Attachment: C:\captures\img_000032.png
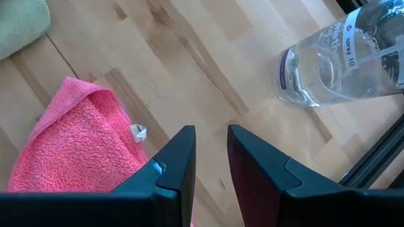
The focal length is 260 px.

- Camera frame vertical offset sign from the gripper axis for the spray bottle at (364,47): up
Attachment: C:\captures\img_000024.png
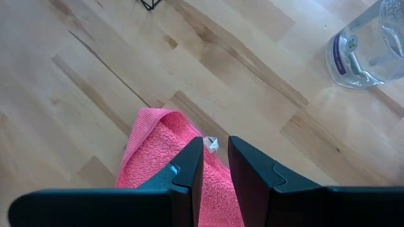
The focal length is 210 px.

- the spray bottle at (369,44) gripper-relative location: 16.1 centimeters right, then 4.8 centimeters up, then 12.1 centimeters forward
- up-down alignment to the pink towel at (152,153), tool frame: 6.6 centimeters down
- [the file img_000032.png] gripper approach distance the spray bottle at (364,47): 11.8 centimeters
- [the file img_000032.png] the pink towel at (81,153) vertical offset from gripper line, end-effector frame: 8.5 centimeters down
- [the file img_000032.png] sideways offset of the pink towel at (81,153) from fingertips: 11.6 centimeters left
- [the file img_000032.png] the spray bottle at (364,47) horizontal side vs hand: right
